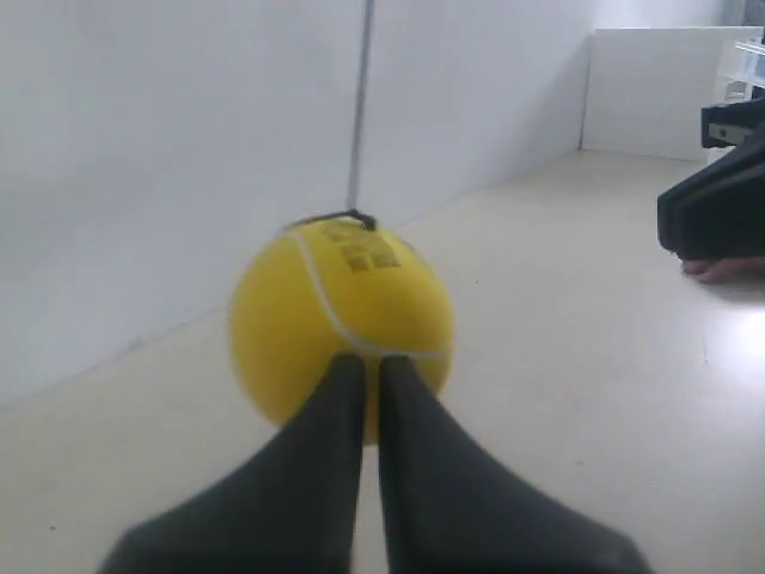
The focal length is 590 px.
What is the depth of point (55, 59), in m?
0.402
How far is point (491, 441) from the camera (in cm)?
38.2
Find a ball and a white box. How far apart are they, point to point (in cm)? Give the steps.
Ball: at (342, 312), depth ~ 13.1 cm
White box: at (663, 89), depth ~ 108.4 cm
Gap across the image ~ 61.8 cm
Depth gap = 108.4 - 13.1 = 95.3 cm
Straight-line distance = sqrt(gap across the image**2 + depth gap**2) = sqrt(61.8**2 + 95.3**2) = 113.6 cm
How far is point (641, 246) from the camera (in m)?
0.681
